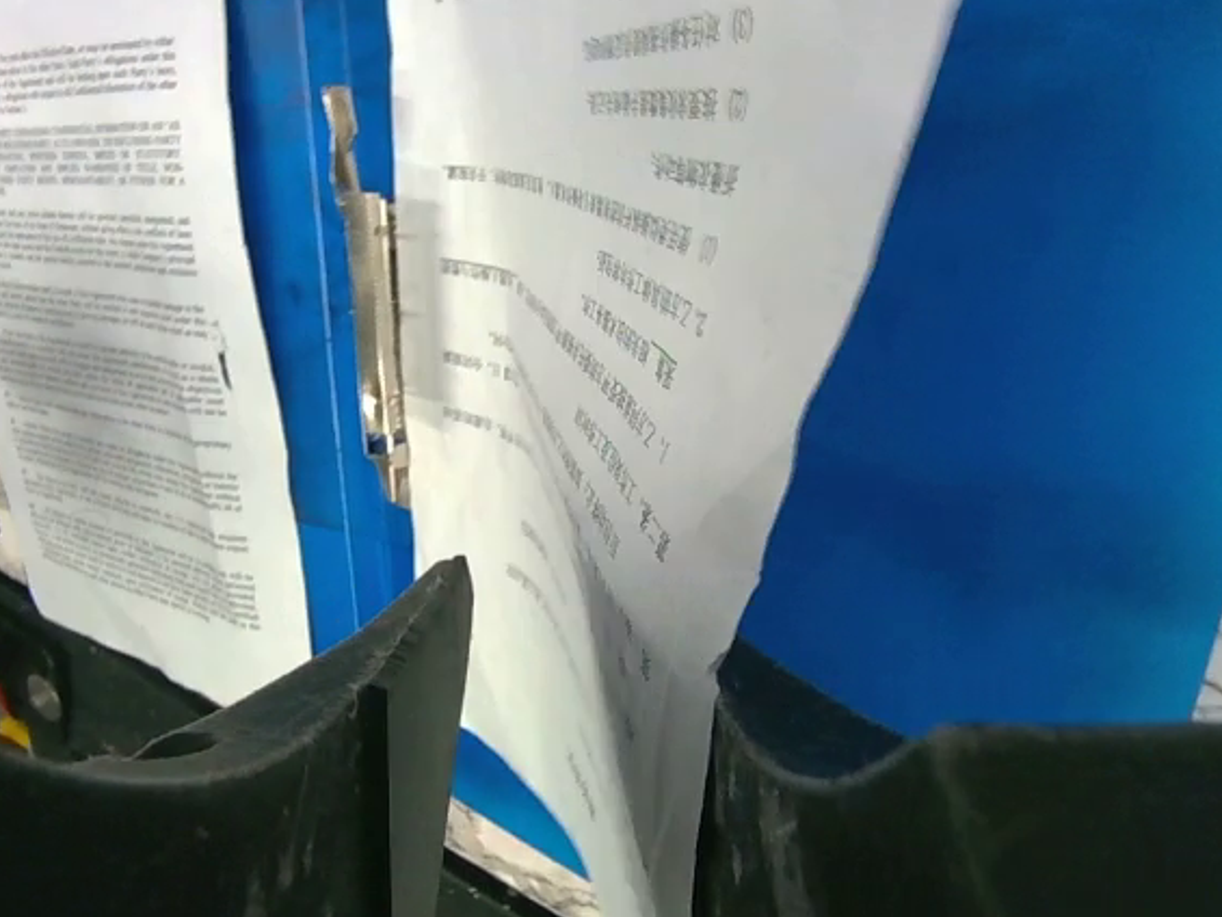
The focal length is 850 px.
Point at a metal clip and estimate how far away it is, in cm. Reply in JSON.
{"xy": [368, 213], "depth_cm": 23.1}
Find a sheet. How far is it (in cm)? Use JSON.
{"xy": [59, 72], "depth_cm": 31.3}
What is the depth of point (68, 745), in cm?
48.8
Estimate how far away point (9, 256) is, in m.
0.371
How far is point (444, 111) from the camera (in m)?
0.232
